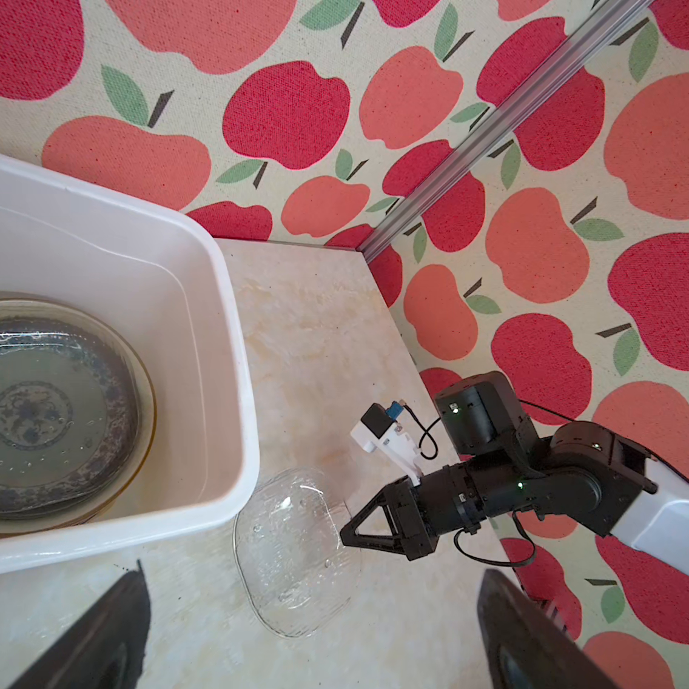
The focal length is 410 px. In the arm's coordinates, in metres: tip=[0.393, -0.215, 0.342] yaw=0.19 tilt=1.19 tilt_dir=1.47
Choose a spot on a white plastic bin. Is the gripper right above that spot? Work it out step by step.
White plastic bin: at (238, 352)
Going straight down, the gripper lands at: (59, 654)
Gap right in the picture ≈ 0.038 m
Gap up in the picture ≈ 0.170 m
Picture right, in the arm's axes = (cos(yaw), sin(yaw)) = (cos(0.19), sin(0.19)) = (0.982, 0.189)
Picture up, in the arm's axes = (-sin(yaw), cos(yaw)) = (-0.189, 0.982)
Move = gap right × picture right + gap up × picture up = 0.038 × (0.982, 0.189) + 0.170 × (-0.189, 0.982) = (0.005, 0.174) m
Goal = tip + move = (0.393, -0.215) + (0.005, 0.174) = (0.398, -0.041) m
Distance to move = √(0.005² + 0.174²) = 0.174 m
Lined up (within 0.02 m)? 0.174 ≥ 0.02, so no
